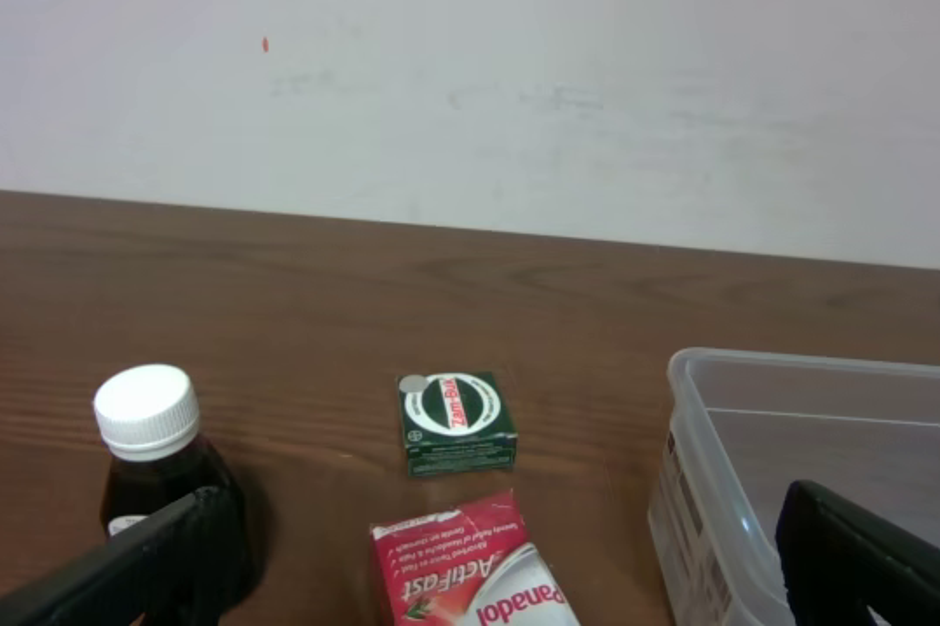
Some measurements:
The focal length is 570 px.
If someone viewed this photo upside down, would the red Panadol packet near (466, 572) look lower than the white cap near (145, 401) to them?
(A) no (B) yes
(A)
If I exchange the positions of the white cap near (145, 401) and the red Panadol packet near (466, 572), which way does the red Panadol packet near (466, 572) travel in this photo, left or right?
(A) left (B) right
(A)
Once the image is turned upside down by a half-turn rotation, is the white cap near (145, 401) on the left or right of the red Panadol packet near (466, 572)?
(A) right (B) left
(A)
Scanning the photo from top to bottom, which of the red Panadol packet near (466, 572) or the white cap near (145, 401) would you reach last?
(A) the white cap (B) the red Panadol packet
(B)
